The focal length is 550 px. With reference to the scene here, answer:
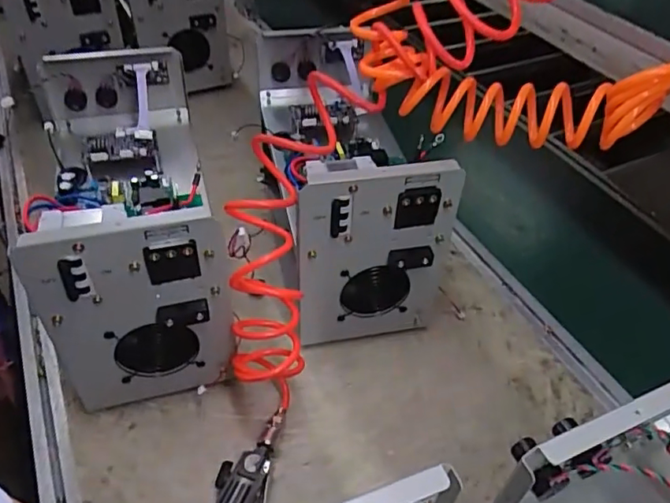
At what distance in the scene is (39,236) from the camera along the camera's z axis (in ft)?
1.554

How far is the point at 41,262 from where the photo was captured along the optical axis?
0.484 m

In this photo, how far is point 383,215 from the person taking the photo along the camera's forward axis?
592 mm

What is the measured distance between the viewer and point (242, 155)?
1.004m

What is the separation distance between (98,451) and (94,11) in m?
0.770

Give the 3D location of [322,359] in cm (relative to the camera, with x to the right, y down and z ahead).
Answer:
(-1.6, 14.2, 73.0)

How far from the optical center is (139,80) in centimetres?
73.5

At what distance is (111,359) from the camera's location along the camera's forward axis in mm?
596

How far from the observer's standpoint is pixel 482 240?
3.020 feet

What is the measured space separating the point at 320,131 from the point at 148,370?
391 millimetres

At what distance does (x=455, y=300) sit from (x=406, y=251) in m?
0.199

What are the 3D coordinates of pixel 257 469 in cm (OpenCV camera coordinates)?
(-8.3, 23.3, 58.9)

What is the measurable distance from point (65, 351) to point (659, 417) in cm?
54.1

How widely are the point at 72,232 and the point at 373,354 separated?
0.408 meters

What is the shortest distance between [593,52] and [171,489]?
65.8cm

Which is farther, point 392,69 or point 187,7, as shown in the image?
point 187,7

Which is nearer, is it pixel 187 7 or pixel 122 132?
pixel 122 132

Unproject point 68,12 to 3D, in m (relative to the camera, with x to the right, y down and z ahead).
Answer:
(-0.477, -0.428, 0.988)

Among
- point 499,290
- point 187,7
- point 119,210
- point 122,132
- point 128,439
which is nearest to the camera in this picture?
point 119,210

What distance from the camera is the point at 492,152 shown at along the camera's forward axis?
1.013 meters

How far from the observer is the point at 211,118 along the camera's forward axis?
1131mm

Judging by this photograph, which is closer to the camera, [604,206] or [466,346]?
[466,346]

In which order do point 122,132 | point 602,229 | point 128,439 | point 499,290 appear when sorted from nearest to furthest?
point 128,439, point 122,132, point 499,290, point 602,229
